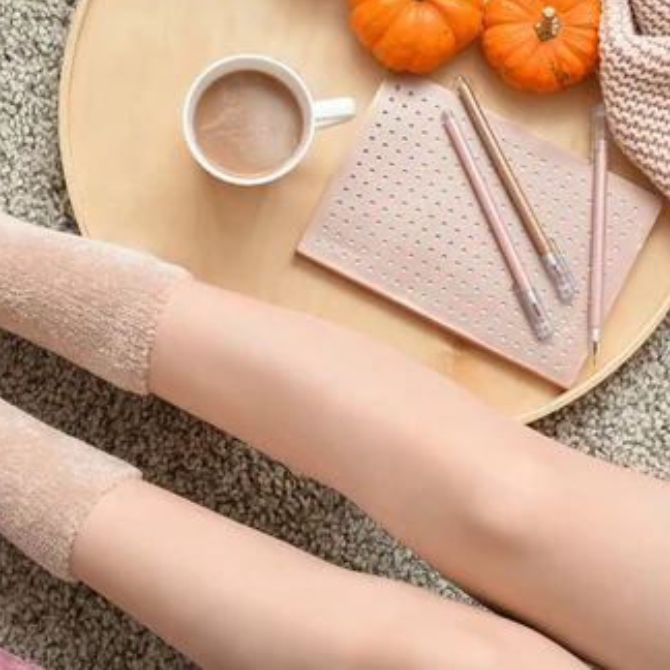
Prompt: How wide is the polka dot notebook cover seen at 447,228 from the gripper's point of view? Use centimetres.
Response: 13cm

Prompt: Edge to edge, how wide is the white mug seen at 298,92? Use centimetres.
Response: 7cm

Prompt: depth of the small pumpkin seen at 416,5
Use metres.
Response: 1.08m

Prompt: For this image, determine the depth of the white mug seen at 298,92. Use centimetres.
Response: 107cm

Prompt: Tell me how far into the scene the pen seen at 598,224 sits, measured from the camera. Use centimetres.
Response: 110cm

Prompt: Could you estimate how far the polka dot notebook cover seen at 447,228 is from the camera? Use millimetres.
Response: 1111mm

